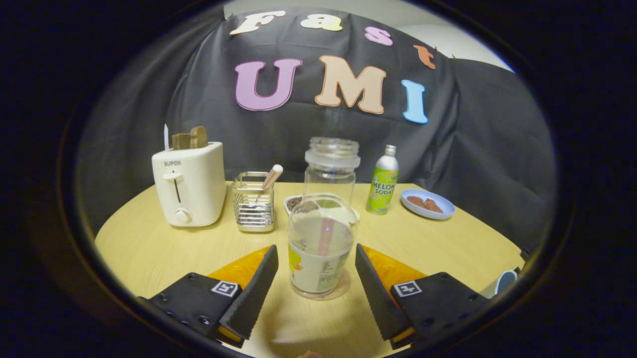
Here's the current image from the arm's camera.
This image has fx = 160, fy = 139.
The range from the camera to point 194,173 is 225 mm.
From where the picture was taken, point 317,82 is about 569 mm away.
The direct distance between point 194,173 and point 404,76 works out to 1059 mm.
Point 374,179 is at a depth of 382 mm.
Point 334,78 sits 577 mm from the camera.
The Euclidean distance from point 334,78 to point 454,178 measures 982 mm.
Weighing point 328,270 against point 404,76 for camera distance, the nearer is point 328,270.
